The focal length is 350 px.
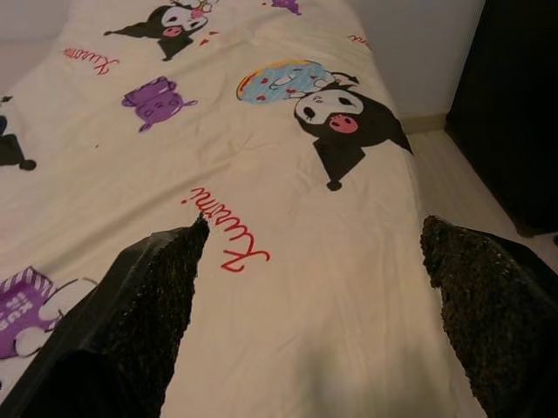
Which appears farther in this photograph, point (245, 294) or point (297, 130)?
point (297, 130)

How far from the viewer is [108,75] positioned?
0.613m

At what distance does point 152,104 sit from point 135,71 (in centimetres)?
12.5

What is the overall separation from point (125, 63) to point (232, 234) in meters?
0.456

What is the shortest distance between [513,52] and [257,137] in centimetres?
69.6

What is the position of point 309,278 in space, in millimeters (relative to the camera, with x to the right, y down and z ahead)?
(28, 64, 317)

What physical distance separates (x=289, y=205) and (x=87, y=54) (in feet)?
1.814

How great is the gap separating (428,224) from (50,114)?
596mm

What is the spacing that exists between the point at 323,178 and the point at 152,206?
0.193m

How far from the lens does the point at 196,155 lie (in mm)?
447

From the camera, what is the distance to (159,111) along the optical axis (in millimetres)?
517

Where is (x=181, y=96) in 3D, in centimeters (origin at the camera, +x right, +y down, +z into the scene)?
(-14.5, -16.8, 53.5)

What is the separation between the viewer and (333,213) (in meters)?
0.365

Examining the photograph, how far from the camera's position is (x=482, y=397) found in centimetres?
7.6

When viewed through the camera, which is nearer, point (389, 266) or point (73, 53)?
point (389, 266)

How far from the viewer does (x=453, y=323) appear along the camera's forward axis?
0.090 meters

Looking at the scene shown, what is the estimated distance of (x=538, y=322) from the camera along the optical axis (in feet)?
0.205

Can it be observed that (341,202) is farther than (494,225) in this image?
No

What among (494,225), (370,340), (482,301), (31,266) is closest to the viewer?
(482,301)

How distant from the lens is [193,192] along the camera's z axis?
406 mm

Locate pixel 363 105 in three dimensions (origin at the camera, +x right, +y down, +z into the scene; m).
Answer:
(0.117, -0.139, 0.483)

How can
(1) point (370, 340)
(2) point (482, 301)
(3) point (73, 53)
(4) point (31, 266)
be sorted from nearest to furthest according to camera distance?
(2) point (482, 301) < (1) point (370, 340) < (4) point (31, 266) < (3) point (73, 53)

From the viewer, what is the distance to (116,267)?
7.5 cm
